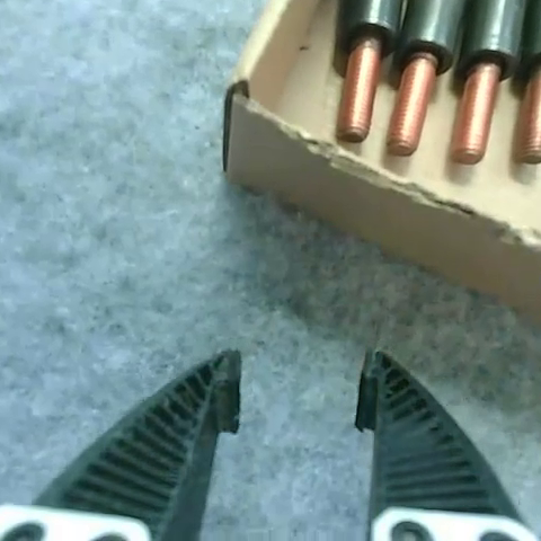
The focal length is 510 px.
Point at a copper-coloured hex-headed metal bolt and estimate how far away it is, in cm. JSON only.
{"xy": [364, 59], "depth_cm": 15.1}
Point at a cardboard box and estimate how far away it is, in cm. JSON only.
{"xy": [522, 236], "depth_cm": 10.8}
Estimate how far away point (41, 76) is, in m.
0.148
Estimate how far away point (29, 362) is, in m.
0.134
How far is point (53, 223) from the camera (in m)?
0.141
